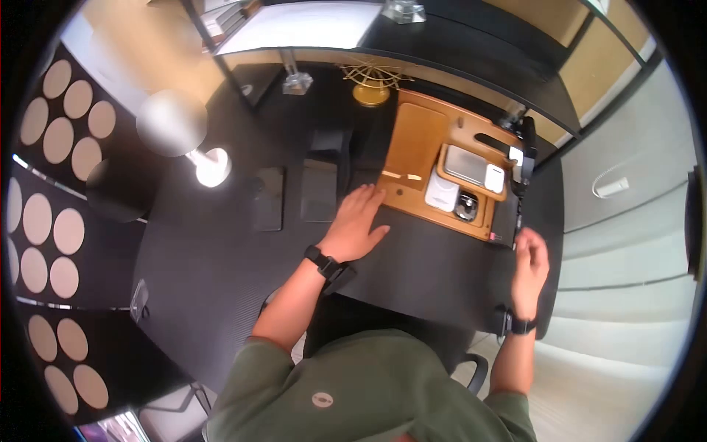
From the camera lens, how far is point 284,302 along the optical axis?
1.170ft

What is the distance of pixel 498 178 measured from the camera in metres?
0.388

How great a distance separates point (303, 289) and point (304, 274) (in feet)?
0.084

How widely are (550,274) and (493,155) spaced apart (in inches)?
13.52

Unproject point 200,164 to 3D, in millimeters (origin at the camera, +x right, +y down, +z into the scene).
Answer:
(-414, -154, 487)

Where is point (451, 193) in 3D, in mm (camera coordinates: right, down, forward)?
(200, -61, 448)

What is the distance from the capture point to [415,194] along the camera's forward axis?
46.0 centimetres

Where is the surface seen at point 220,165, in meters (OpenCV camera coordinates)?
(-0.347, -0.145, 0.492)

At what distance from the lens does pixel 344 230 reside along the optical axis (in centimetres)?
40.3

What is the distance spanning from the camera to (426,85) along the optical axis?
56.1 cm

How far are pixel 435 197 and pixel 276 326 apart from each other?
1.290 feet

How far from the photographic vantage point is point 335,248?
1.273ft

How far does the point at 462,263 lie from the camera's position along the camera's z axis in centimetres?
45.5

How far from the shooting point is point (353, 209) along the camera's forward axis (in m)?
0.433

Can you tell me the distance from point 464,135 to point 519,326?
14.78 inches

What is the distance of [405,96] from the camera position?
342 millimetres
